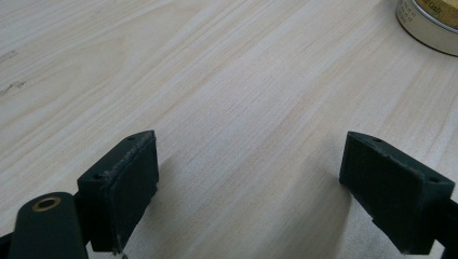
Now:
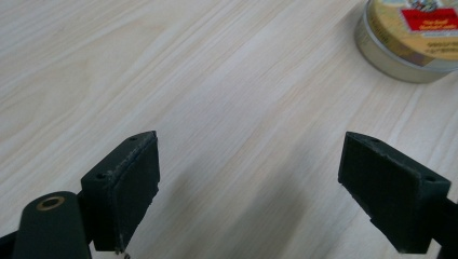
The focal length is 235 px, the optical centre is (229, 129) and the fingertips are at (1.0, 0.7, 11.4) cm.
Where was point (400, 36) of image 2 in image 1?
[456, 3]
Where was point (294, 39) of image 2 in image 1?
[332, 19]
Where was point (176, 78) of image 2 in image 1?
[212, 54]
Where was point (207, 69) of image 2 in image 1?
[243, 47]
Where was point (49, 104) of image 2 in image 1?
[84, 75]
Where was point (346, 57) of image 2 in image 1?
[390, 35]
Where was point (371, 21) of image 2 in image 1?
out of view
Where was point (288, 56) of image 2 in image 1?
[328, 34]
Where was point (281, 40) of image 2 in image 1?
[319, 20]
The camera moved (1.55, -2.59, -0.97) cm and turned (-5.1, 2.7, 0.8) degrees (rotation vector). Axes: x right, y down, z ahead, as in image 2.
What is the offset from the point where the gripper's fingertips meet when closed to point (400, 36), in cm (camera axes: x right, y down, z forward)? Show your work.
Match in image 1: (456, 3)
Lens distortion: small
With the camera's turn undone = (456, 3) rotated by (5.1, -2.7, -0.8) degrees = (445, -22)
Parallax in y = -22 - 36 = -58 px
Pixels from centre = -22 - 129 = -151 px
Depth = (focal length * move down - pixels from centre * move ahead) / parallax = (235 * (-2.59) - (-151) * (-0.97)) / (-58) = (-608.65 - 146.47) / (-58) = -755.12 / (-58) = 13.0 cm
Right of the camera ~ 9.6 cm
Down from the camera ~ -5.2 cm
From the fingertips = (right, down, depth) - fingertips = (9.6, -5.2, 13.0) - (1.0, 0.7, 11.4) = (8.6, -5.9, 1.6) cm
Is that point where the fingertips would close? no
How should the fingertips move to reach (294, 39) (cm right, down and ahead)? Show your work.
Match in image 1: (332, 19)
Lens distortion: small
With the camera's turn undone = (332, 19) rotated by (5.1, -2.7, -0.8) degrees = (322, -7)
Parallax in y = -7 - 39 = -46 px
Pixels from centre = -7 - 129 = -136 px
Depth = (focal length * move down - pixels from centre * move ahead) / parallax = (235 * (-2.59) - (-136) * (-0.97)) / (-46) = (-608.65 - 131.92) / (-46) = -740.57 / (-46) = 16.1 cm
Right of the camera = (x - centre x) * depth / focal length = (294 - 229) * 16.1 / 235 = 4.5 cm
Down from the camera = (y - centre y) * depth / focal length = (39 - 129) * 16.1 / 235 = -6.2 cm
From the fingertips = (right, down, depth) - fingertips = (4.5, -6.2, 16.1) - (1.0, 0.7, 11.4) = (3.5, -6.9, 4.7) cm
Is that point where the fingertips would close? no
